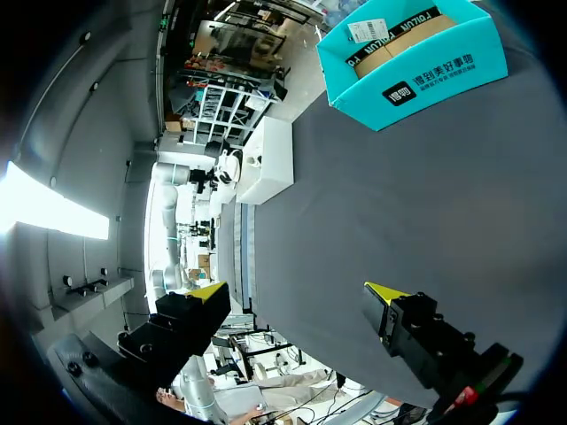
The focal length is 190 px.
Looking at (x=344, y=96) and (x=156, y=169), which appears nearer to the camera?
(x=344, y=96)

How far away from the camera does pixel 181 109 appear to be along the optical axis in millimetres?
2774

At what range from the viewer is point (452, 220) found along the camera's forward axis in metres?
0.245

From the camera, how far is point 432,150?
10.92 inches

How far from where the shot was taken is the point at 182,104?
2.544 m

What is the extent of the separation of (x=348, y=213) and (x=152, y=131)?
17.752 feet

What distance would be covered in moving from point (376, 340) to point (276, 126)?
0.844 meters

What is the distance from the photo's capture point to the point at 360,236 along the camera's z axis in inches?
17.23

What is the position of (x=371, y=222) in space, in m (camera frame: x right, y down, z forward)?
(0.175, 0.011, 0.412)

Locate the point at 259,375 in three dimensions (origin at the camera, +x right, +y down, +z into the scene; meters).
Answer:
(-0.561, 2.353, 1.981)

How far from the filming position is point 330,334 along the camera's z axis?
1.592 ft

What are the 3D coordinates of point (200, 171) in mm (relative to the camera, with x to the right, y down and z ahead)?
(-466, -226, 797)

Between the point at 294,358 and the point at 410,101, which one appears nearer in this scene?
the point at 410,101

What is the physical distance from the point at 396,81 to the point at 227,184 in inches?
31.24

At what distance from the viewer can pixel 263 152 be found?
0.676 metres

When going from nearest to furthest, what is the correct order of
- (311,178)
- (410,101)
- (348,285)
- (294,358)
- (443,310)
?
1. (443,310)
2. (410,101)
3. (348,285)
4. (311,178)
5. (294,358)

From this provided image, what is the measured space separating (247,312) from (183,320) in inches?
96.51

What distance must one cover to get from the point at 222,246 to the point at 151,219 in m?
3.289

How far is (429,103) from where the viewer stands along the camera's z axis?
256 mm

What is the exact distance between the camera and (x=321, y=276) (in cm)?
55.4

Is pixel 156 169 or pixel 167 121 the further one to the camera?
pixel 167 121

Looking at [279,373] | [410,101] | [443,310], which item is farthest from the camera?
[279,373]

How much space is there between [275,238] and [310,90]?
2283 millimetres
